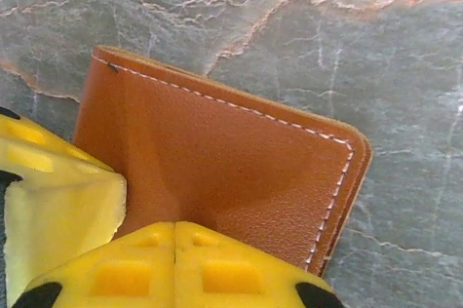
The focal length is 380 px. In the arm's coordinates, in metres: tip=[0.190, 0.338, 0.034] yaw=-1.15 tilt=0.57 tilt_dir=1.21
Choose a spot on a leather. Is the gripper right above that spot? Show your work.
Leather: pixel (263, 172)
Spot straight below the gripper: (206, 215)
Offset right in the image ~ 0.020 m
Offset up in the image ~ 0.018 m
Image right, in the arm's axes = (cos(yaw), sin(yaw)) = (cos(-1.15), sin(-1.15)) = (0.408, -0.913)
Image up, in the arm's axes = (-sin(yaw), cos(yaw)) = (0.913, 0.408)
Move = offset right * image right + offset up * image up = 0.020 * (0.408, -0.913) + 0.018 * (0.913, 0.408) = (0.025, -0.011) m
New position = tip + move = (0.190, 0.338) + (0.025, -0.011) = (0.215, 0.327) m
Length of the move = sqrt(0.025**2 + (-0.011)**2) = 0.027 m
Lined up (within 0.02 m)? 0.027 >= 0.02, so no
